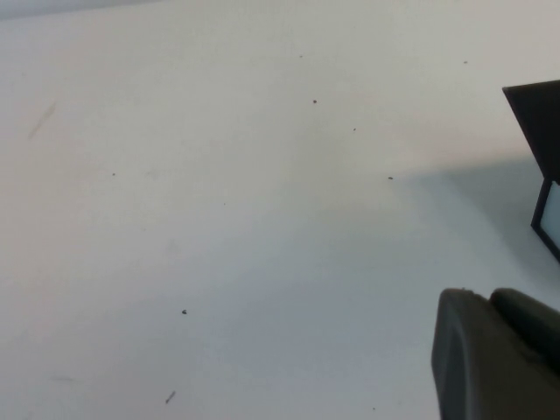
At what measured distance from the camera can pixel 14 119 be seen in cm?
42.0

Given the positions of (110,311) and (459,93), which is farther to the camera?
(459,93)

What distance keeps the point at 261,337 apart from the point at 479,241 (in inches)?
4.89

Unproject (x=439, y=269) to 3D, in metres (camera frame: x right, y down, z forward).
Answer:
(0.082, 0.027, 0.266)

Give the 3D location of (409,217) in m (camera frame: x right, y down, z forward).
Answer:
(0.074, 0.000, 0.296)

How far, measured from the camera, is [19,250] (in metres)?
0.313

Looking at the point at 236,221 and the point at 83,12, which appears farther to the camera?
the point at 83,12

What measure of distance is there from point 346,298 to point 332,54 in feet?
0.826

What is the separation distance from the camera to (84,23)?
0.550 meters

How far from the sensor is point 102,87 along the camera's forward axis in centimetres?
44.4

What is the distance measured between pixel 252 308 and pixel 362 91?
0.207 m

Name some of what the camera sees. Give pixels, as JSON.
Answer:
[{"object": "case", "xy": [537, 115]}]

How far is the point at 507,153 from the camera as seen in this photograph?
12.78 inches

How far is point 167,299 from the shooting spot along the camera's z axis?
273mm

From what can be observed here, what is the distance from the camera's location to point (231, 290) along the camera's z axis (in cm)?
27.2

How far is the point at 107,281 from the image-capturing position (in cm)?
28.8

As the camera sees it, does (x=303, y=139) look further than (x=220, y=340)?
Yes
